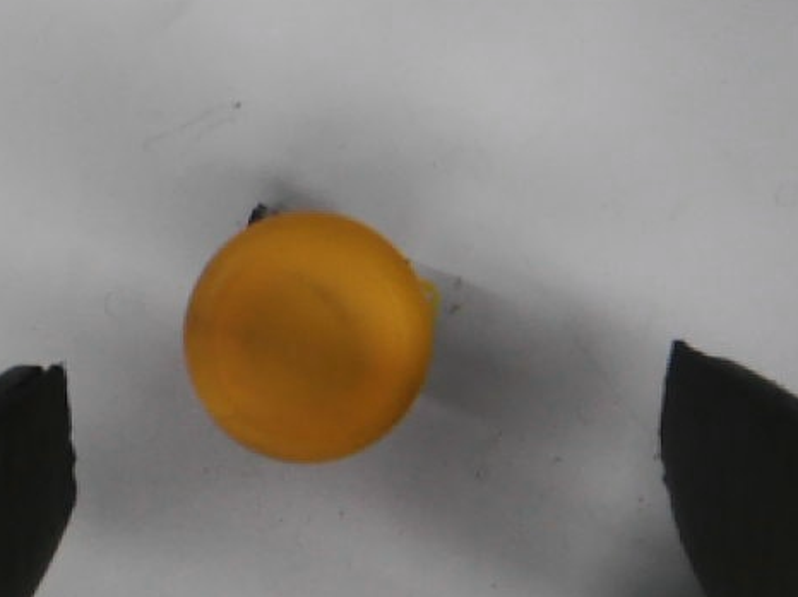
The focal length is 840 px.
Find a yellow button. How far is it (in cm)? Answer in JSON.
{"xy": [309, 317], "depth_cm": 13.0}
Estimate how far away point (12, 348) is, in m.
0.202
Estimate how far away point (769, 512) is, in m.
0.083
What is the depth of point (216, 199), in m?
0.204
